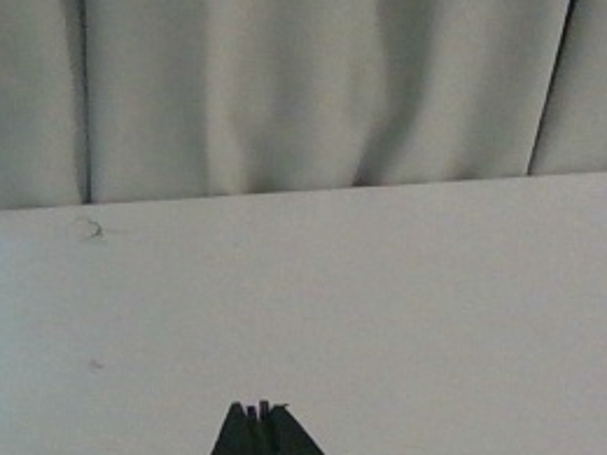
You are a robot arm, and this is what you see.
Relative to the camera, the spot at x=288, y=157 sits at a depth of 65.8 cm.
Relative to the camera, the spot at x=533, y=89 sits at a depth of 64.9 cm.
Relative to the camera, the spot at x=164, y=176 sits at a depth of 63.5 cm.
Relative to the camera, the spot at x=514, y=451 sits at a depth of 46.9 cm.
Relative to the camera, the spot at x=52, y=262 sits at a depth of 57.0 cm.
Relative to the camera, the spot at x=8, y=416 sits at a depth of 45.6 cm.
